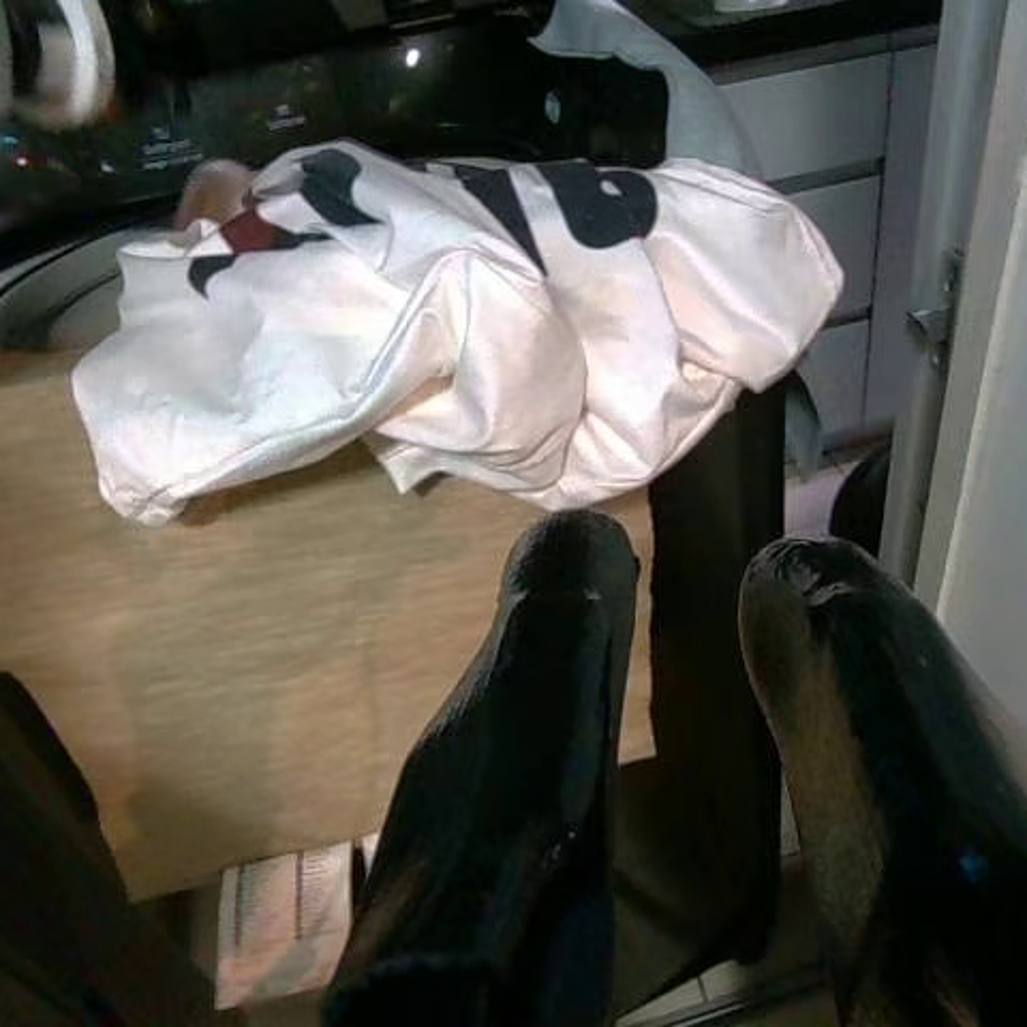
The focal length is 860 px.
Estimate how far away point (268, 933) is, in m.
0.506
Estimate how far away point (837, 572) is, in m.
0.084
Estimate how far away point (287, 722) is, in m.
0.462
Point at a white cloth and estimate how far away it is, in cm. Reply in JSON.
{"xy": [527, 330], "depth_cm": 33.3}
